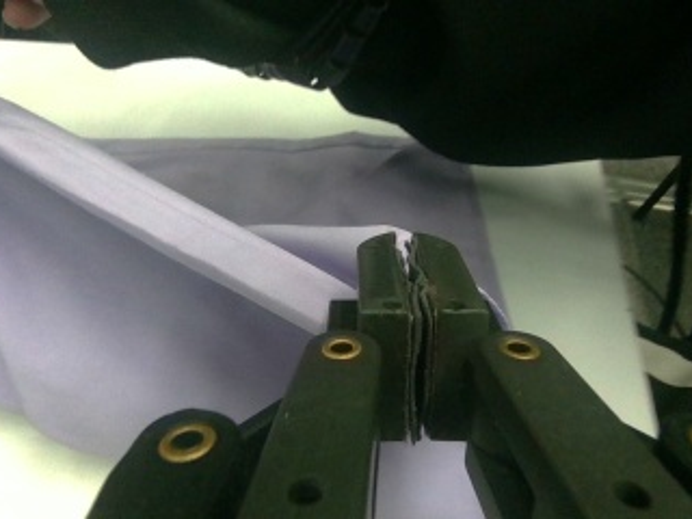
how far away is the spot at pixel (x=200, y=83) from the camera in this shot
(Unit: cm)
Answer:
36.3 cm
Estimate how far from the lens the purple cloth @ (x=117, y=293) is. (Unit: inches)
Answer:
7.7 in
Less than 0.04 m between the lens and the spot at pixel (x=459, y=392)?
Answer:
Nope
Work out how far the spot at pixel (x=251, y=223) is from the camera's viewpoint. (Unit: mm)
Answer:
269 mm
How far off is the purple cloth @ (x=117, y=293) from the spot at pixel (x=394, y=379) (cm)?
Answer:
15.3 cm
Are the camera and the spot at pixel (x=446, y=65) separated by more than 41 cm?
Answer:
Nope
